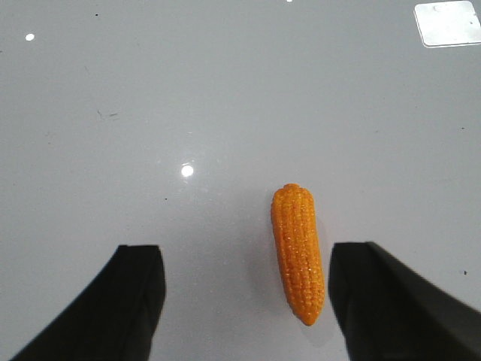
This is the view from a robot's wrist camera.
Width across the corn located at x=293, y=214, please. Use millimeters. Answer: My estimate is 41 mm.
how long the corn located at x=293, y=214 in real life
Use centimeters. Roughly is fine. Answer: I'd say 14 cm.
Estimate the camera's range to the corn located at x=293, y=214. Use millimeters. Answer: Roughly 374 mm from the viewpoint.
